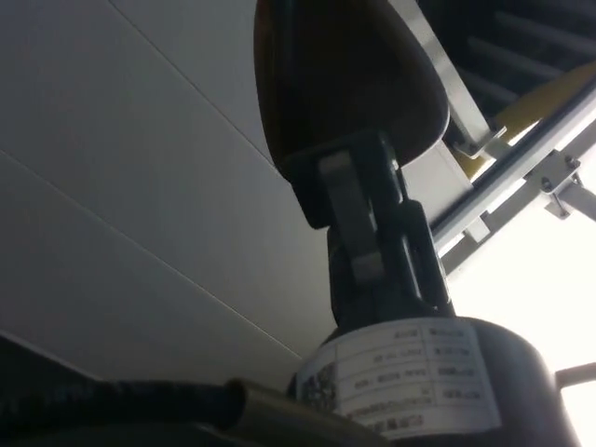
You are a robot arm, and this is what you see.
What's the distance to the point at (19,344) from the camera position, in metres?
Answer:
Approximately 1.29 m.
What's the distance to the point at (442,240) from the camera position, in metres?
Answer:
Approximately 1.65 m.
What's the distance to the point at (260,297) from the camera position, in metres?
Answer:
Approximately 1.52 m.
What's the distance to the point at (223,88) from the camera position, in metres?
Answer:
Approximately 1.03 m.
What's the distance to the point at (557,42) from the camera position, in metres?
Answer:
Approximately 2.18 m.
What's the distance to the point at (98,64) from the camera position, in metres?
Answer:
Approximately 0.95 m.
